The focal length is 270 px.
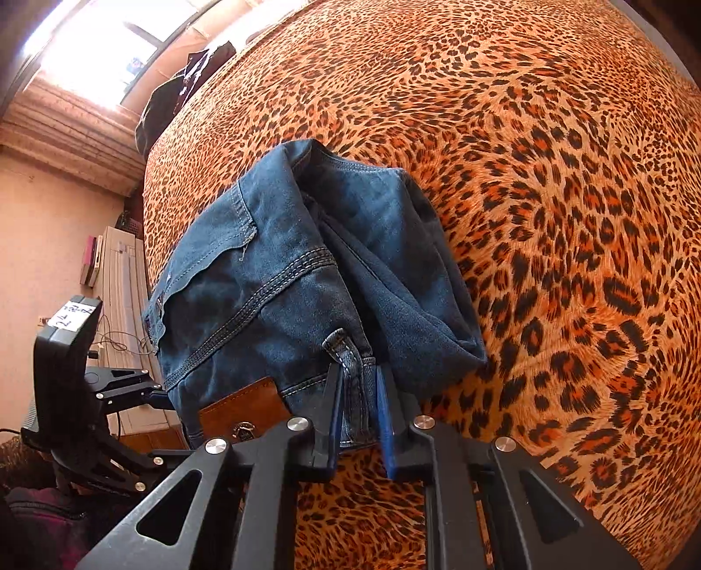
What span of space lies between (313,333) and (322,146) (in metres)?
0.141

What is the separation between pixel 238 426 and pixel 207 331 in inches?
2.60

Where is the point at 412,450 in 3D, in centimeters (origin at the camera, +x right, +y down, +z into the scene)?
(1.6, 4.4, 7.0)

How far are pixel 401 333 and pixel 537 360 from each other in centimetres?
8.3

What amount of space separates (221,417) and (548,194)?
0.261m

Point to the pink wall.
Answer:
[48, 228]

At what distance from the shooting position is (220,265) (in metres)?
0.156

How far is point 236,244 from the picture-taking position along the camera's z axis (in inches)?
6.10

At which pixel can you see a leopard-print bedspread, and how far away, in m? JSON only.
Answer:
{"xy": [548, 184], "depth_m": 0.133}

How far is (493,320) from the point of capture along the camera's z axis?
0.463 ft

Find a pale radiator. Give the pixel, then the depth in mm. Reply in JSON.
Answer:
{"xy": [125, 307], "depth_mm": 1226}

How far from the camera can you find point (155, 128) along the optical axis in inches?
31.34

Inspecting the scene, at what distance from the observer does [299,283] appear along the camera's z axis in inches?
5.34

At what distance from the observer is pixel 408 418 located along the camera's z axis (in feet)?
0.270

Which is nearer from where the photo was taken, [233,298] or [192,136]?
[233,298]

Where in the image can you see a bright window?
(101, 48)

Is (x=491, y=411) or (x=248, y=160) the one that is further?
(x=248, y=160)

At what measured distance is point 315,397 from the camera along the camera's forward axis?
0.449ft

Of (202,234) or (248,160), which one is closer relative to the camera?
(202,234)

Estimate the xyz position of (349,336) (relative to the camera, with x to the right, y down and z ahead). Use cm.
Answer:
(-0.3, 1.7, 12.9)

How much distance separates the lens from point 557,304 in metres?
0.126
